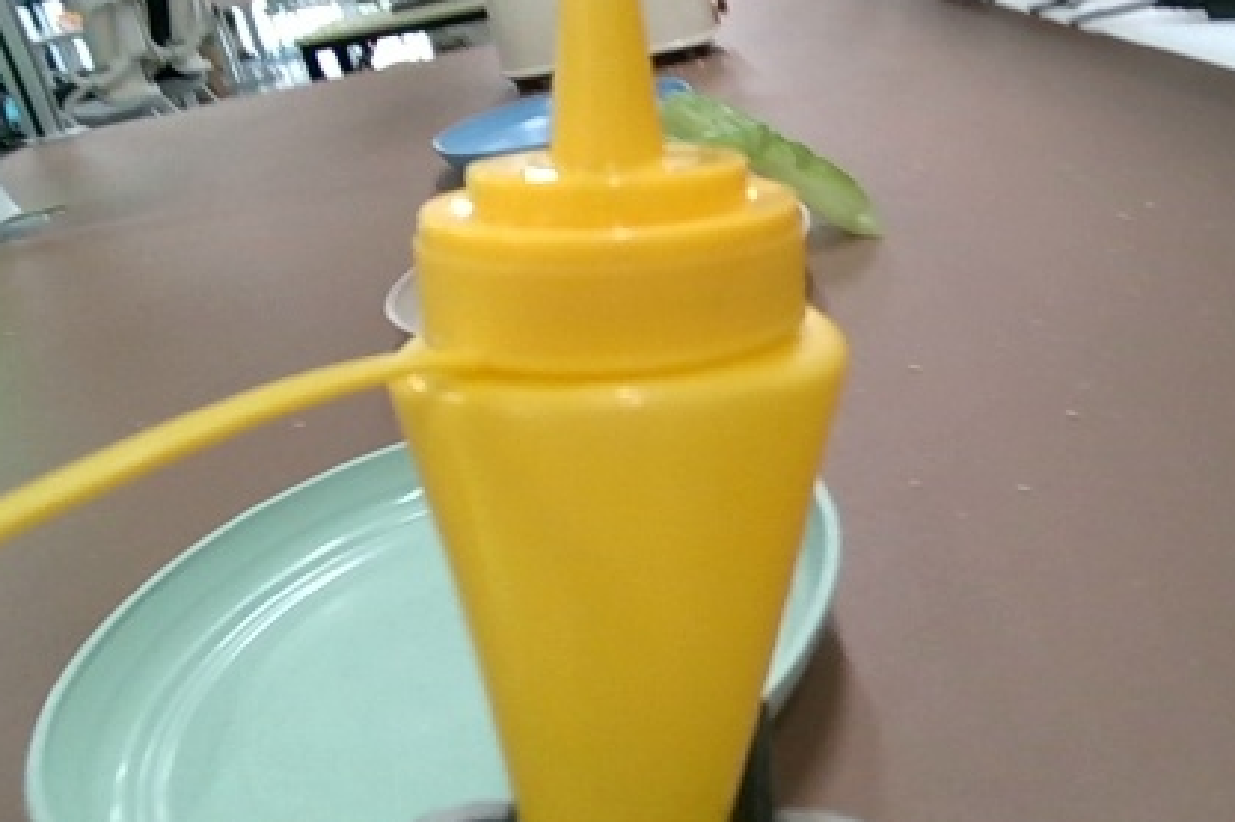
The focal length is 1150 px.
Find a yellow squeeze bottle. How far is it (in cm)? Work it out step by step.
Location: (618, 464)
Edge pixels: (400, 409), (808, 502)
Size in the image = sqrt((808 - 400)**2 + (502 - 409)**2) = 418 px
True size ~ 3.8 cm
Depth = focal length * true size / size in the image = 1150 * 3.8 / 418 = 10.5 cm
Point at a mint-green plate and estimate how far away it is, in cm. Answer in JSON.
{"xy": [280, 692], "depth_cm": 29.5}
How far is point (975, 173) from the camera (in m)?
0.64
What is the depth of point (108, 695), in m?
0.28
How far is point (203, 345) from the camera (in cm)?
59.9
